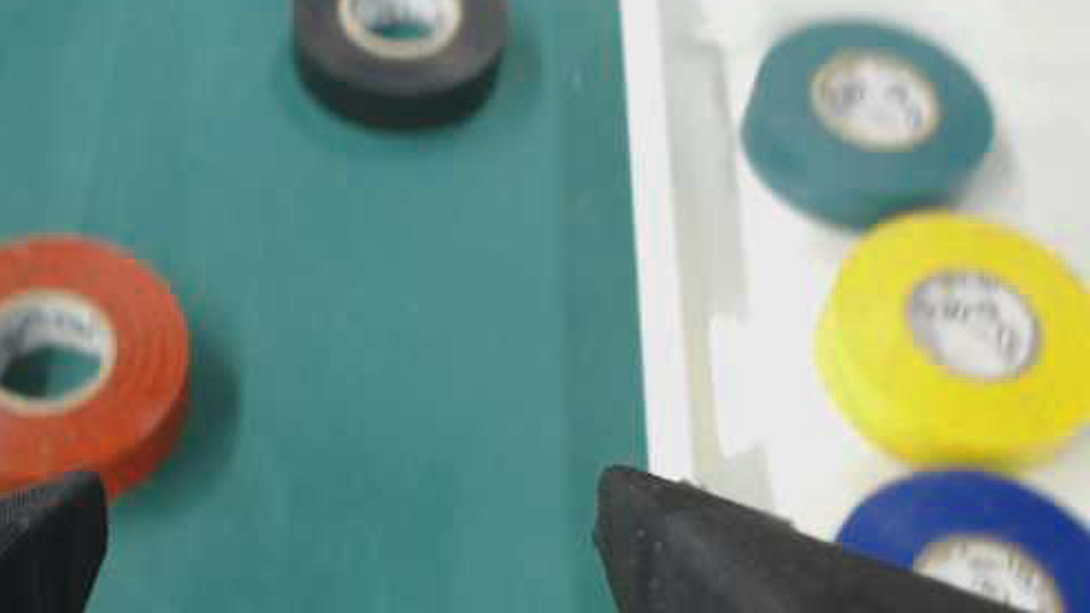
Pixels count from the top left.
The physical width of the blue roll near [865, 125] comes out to 7 cm.
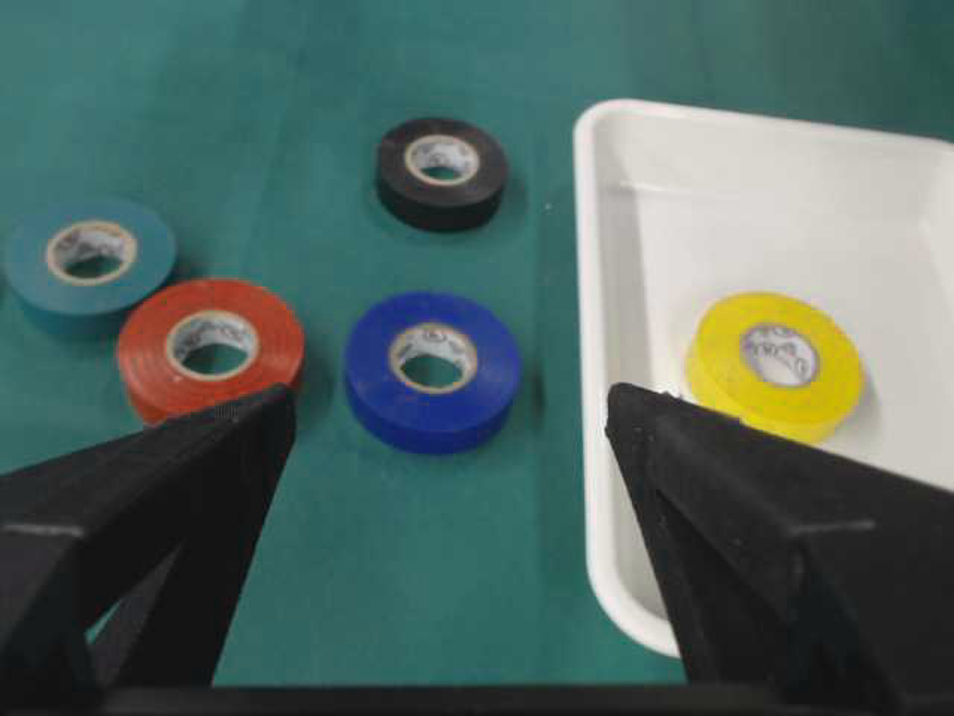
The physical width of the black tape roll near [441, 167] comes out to 6 cm.
